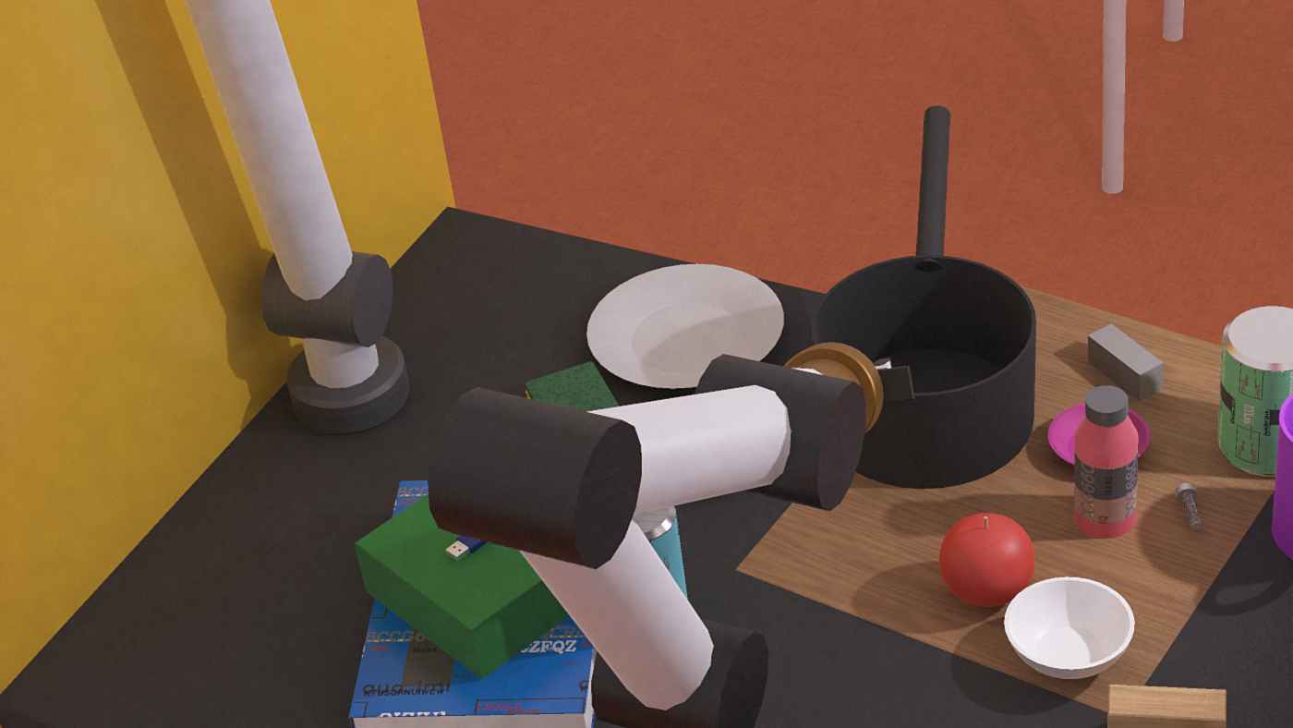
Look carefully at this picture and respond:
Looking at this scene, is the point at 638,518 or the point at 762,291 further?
the point at 762,291

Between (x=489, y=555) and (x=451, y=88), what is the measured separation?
6.683 feet

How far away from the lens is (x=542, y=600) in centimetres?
178.1

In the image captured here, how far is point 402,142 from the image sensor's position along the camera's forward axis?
2187 millimetres

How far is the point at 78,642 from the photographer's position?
1.895m

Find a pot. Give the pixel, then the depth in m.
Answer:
(941, 347), 2.043 m

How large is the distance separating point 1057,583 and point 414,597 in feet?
1.486

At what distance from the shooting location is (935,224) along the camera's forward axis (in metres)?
2.014

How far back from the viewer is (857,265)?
3317 mm

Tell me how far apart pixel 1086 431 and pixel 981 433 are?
104 mm

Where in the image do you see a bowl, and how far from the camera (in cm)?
(1069, 626), 179.4 cm

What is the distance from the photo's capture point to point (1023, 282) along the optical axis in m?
3.254

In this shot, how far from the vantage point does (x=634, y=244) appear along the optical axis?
134.04 inches

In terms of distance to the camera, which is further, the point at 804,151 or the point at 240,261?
the point at 804,151

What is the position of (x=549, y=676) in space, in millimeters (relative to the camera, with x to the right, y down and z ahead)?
(-67, 217, 1768)

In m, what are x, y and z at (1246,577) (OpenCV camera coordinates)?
(0.429, 0.153, 1.819)

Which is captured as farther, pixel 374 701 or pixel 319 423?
pixel 319 423

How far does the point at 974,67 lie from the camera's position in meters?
3.646

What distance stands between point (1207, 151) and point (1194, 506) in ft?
5.417
